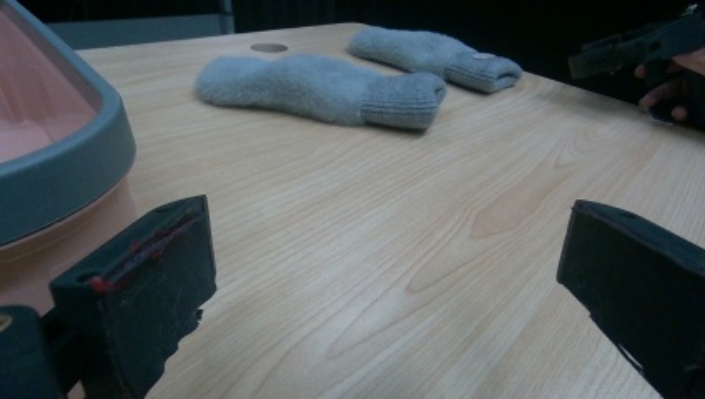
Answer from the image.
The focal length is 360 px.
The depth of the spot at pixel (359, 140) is 29.3 cm.
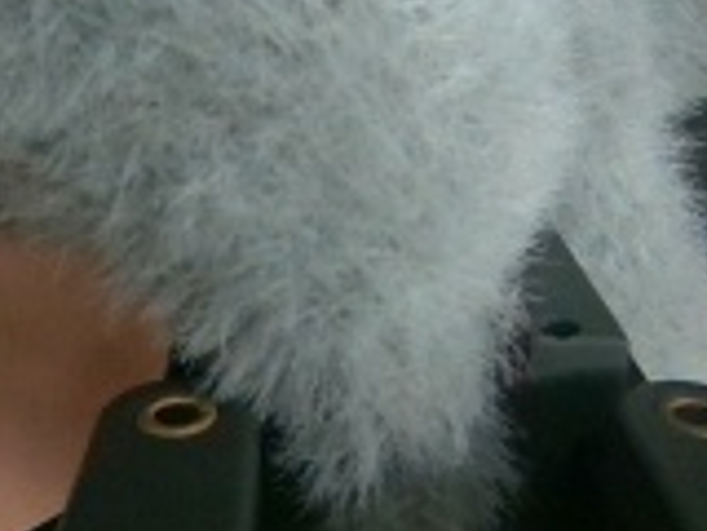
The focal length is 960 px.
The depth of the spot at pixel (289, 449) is 7.7 cm.
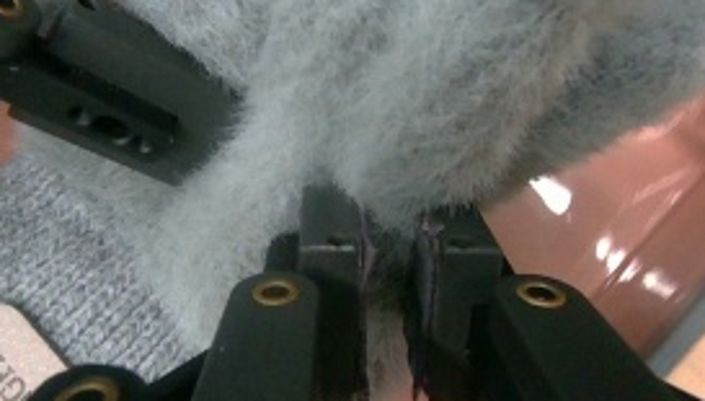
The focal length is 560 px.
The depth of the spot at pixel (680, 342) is 19.5 cm.
